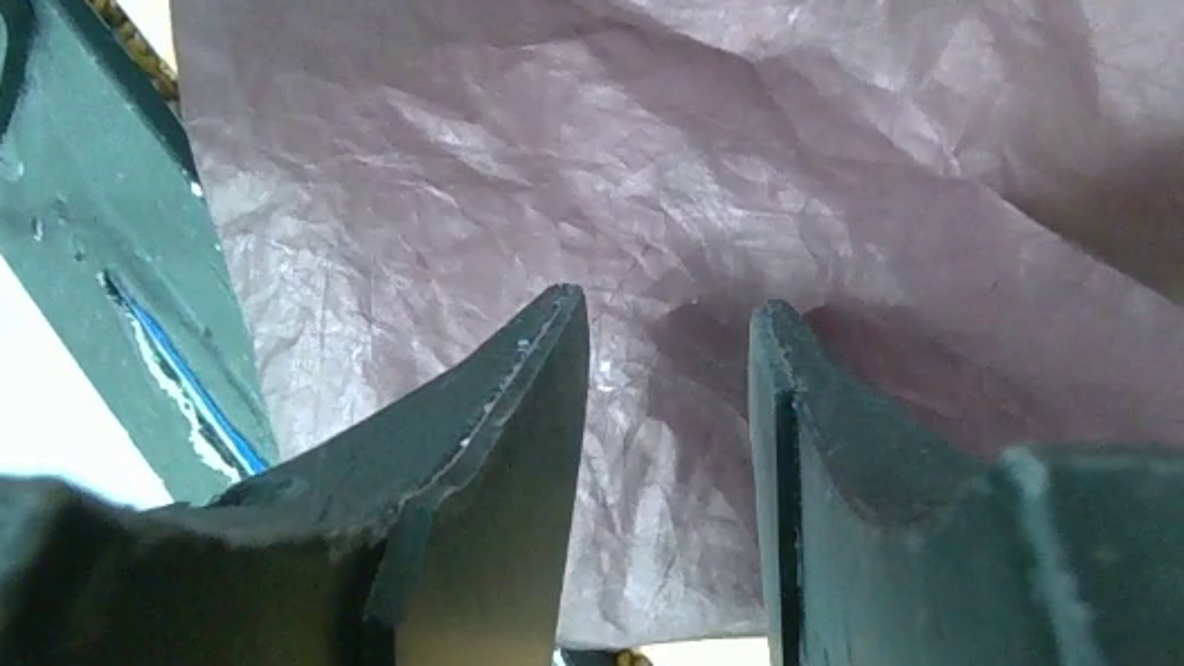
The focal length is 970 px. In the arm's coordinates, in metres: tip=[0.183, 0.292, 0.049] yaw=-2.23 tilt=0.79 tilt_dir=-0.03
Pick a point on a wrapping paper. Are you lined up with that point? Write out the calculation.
Wrapping paper: at (1041, 7)
Where the gripper would land if lowered straight down: (742, 264)
Offset right in the picture ≈ 0.045 m
Offset up in the picture ≈ 0.045 m
Picture right, in the arm's axes = (cos(yaw), sin(yaw)) = (cos(-2.23), sin(-2.23)) = (-0.612, -0.790)
Picture up, in the arm's axes = (-sin(yaw), cos(yaw)) = (0.790, -0.612)
Move = offset right × picture right + offset up × picture up = 0.045 × (-0.612, -0.790) + 0.045 × (0.790, -0.612) = (0.008, -0.063) m
Goal = tip + move = (0.183, 0.292) + (0.008, -0.063) = (0.191, 0.229) m
Length of the move = √(0.008² + (-0.063)²) = 0.064 m
Lined up (within 0.02 m)? 0.064 ≥ 0.02, so no
